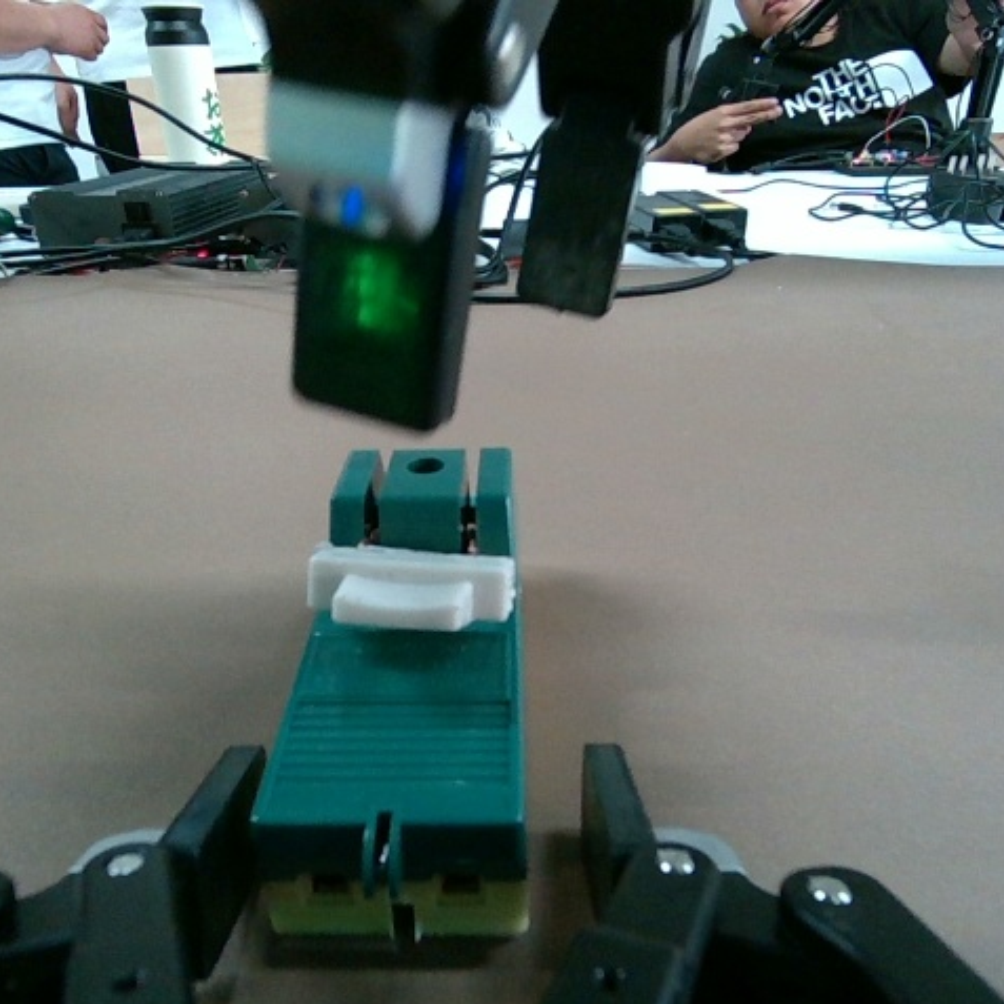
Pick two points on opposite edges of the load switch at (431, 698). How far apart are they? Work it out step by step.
True size: about 4.3 cm
Opposite edges: (286, 702), (522, 697)
Apparent size = sqrt((522 - 286)^2 + (702 - 697)^2) = 236 px
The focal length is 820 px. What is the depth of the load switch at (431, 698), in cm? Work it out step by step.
Distance = focal length * true size / apparent size = 820 * 4.3 / 236 = 14.9 cm
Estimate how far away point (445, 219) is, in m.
0.123
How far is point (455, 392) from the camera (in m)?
0.142
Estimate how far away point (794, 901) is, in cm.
10.4
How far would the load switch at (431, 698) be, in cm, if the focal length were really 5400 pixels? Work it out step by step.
Distance = focal length * true size / apparent size = 5400 * 4.3 / 236 = 98.4 cm
